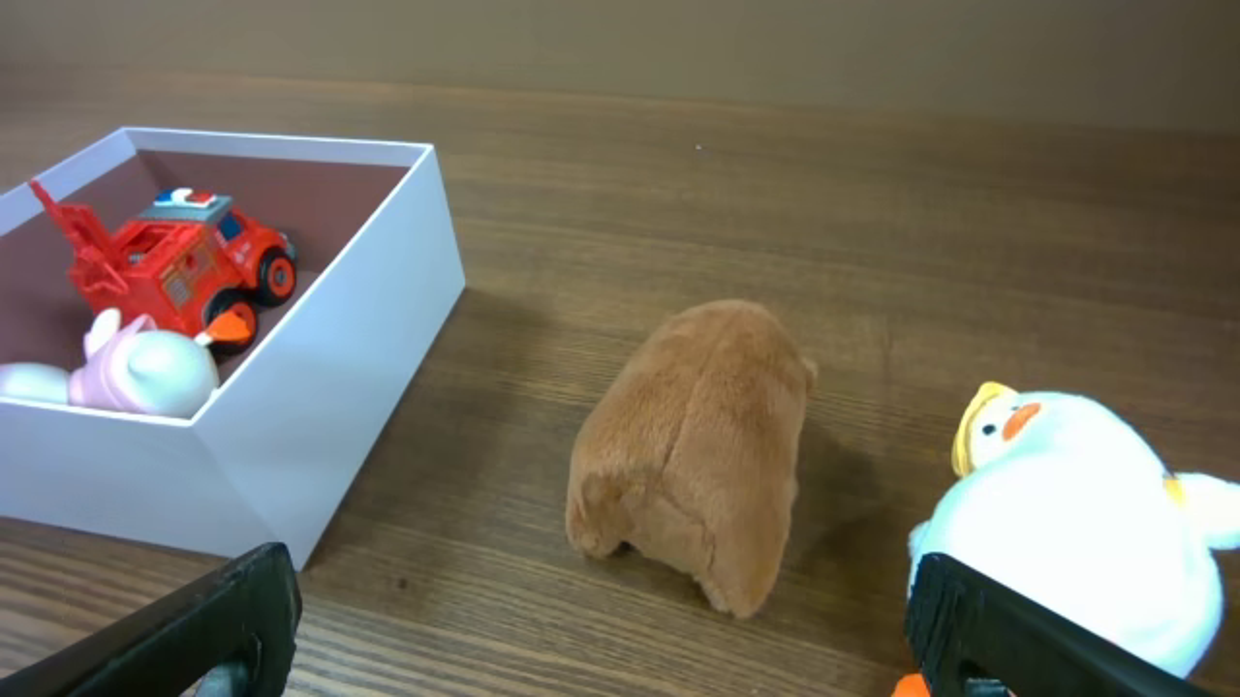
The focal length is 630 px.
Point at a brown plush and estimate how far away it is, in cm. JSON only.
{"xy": [682, 481], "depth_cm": 19.6}
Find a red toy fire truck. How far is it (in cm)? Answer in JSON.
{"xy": [190, 260], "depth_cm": 31.0}
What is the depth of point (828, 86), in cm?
55.2
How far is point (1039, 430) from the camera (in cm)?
22.1
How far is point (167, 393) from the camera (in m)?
0.273
